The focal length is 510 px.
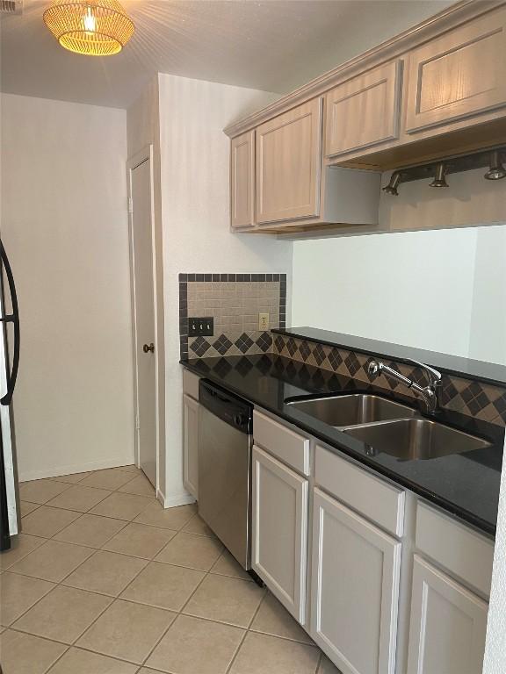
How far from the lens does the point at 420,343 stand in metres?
3.11

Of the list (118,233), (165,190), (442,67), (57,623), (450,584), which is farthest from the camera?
(118,233)

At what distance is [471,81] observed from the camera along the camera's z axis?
1.51 m

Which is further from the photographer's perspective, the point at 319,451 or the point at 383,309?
the point at 383,309

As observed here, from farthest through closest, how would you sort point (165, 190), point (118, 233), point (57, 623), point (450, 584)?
point (118, 233) → point (165, 190) → point (57, 623) → point (450, 584)

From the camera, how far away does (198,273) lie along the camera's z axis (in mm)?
2947

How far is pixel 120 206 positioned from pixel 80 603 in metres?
2.36

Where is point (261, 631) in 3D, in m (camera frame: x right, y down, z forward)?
(0.03, 1.19, 2.04)

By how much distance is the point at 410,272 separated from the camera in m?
3.04

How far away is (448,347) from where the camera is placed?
3021 mm

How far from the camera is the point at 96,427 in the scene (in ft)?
11.6

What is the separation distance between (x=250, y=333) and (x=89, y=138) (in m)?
1.63

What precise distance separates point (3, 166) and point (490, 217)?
8.97 ft

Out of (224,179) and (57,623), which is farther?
(224,179)

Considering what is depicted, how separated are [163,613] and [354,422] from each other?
1155 millimetres

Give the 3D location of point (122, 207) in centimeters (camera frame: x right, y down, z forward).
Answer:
(-87, -87, 340)

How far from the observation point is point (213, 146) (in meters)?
2.90

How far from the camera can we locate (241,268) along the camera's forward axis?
3082 mm

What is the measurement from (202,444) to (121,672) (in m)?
1.07

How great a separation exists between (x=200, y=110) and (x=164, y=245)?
30.8 inches

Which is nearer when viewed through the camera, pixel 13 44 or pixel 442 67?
pixel 442 67

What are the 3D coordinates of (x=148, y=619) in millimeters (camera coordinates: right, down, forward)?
(-437, 1176, 2109)

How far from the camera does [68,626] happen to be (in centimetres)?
206
